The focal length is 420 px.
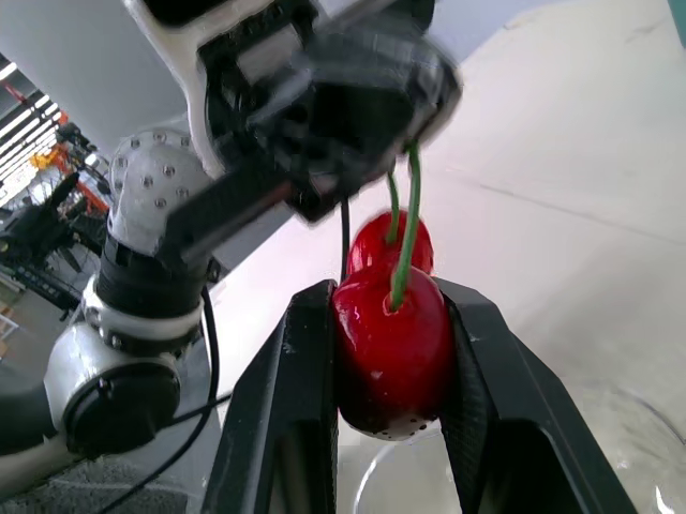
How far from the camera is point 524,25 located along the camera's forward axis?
69.4 centimetres

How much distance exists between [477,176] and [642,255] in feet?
0.700

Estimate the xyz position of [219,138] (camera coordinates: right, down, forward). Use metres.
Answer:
(-0.039, -0.037, 0.129)

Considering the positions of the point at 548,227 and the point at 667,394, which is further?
the point at 548,227

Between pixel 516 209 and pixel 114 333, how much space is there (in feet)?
1.124

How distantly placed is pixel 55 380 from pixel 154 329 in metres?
0.065

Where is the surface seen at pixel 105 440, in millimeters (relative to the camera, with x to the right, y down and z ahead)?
(-138, 106, 238)

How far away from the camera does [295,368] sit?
0.063 meters

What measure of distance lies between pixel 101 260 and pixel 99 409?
0.082 m

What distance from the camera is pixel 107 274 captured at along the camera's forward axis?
221 mm

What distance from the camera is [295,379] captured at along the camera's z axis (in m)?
0.061

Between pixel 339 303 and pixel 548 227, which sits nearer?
pixel 339 303

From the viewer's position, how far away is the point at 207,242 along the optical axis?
0.406ft

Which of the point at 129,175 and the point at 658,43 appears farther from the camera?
the point at 658,43

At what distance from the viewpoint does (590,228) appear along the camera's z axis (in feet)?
1.061

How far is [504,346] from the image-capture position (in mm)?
67

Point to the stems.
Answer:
(409, 232)

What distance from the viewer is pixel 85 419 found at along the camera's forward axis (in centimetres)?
22.6
